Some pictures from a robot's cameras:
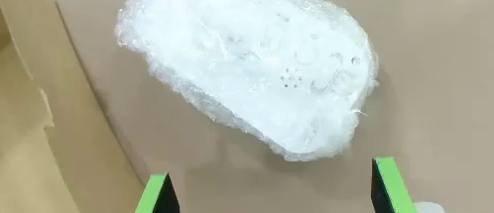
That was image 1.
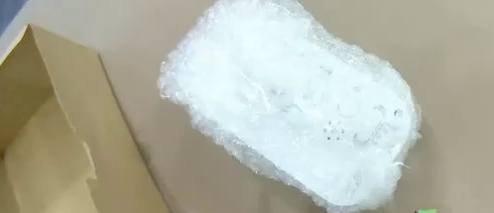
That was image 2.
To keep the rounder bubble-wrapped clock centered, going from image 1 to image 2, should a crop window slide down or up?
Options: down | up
down
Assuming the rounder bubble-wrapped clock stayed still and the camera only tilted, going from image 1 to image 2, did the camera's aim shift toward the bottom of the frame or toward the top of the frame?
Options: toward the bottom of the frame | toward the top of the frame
toward the top of the frame
